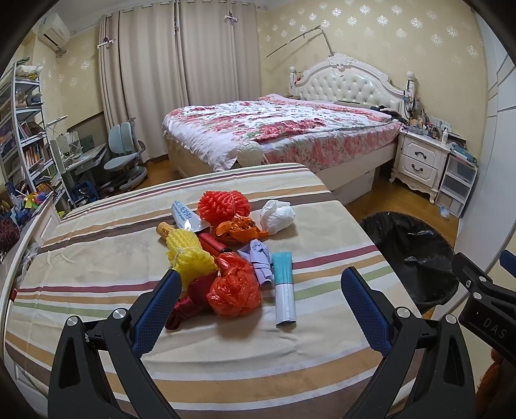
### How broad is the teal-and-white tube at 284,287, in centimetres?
The teal-and-white tube at 284,287: about 2cm.

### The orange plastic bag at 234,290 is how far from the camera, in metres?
Estimated at 0.17m.

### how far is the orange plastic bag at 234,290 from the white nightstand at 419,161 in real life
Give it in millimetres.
About 1919mm.

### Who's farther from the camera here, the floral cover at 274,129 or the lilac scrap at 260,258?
Looks like the floral cover.

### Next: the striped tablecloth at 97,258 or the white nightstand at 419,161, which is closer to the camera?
The striped tablecloth, it seems.

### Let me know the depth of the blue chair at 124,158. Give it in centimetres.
Around 183cm.

